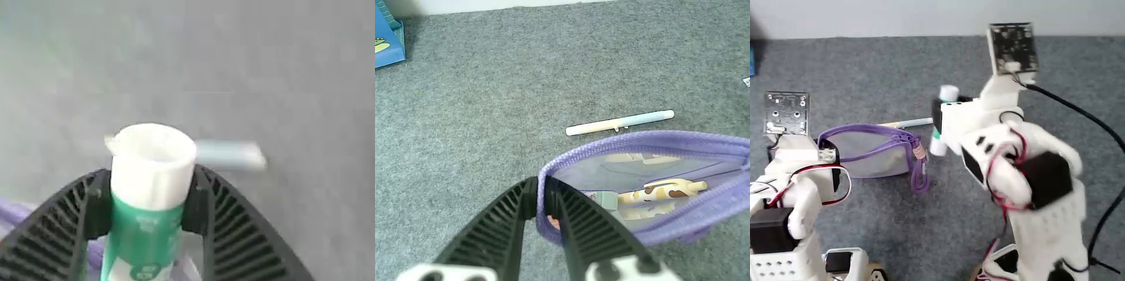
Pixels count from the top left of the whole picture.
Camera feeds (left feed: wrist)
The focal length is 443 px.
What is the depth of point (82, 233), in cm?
10.5
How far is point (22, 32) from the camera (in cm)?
56.7
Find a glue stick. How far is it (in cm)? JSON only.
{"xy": [143, 238], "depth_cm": 12.7}
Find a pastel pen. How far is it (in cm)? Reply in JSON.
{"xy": [226, 154], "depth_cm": 40.6}
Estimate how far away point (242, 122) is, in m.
0.421
